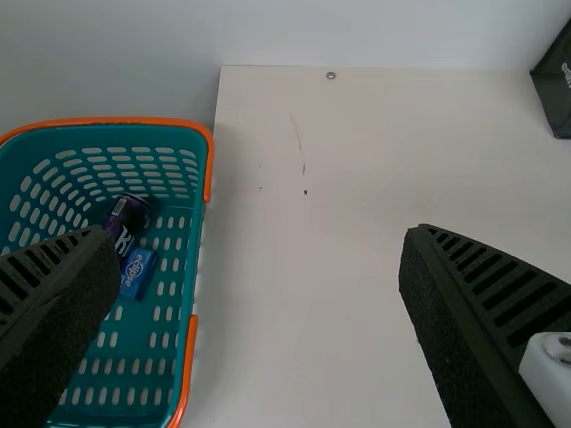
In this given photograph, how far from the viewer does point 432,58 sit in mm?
575

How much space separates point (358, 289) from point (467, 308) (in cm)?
37.4

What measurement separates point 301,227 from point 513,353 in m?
0.411

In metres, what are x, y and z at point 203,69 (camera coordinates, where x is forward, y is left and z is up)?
(0.597, 0.127, 0.224)

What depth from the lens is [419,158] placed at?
523 mm

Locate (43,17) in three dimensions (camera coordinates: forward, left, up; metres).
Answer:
(0.517, 0.328, 0.267)

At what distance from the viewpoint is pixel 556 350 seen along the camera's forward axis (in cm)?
6.2

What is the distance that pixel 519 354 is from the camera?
0.226ft

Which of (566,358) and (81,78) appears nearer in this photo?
(566,358)

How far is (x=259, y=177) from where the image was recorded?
20.08 inches

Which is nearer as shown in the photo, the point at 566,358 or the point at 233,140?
the point at 566,358

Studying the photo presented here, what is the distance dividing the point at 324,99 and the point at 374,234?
0.218m

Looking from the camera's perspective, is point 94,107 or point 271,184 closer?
point 271,184

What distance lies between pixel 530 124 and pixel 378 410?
1.451 ft

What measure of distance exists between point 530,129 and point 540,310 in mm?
573

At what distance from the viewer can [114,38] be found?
54.6 cm

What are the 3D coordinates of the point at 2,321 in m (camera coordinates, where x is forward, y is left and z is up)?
(0.076, 0.055, -0.021)

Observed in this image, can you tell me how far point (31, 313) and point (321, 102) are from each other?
0.528 meters

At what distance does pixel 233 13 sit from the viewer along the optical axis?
1.671ft

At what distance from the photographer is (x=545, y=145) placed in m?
0.533

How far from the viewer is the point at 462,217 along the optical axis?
1.593 ft

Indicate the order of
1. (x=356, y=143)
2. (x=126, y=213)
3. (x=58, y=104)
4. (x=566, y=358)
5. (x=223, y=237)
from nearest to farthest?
(x=566, y=358) < (x=223, y=237) < (x=356, y=143) < (x=126, y=213) < (x=58, y=104)

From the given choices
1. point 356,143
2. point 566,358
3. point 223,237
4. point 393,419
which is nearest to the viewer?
point 566,358
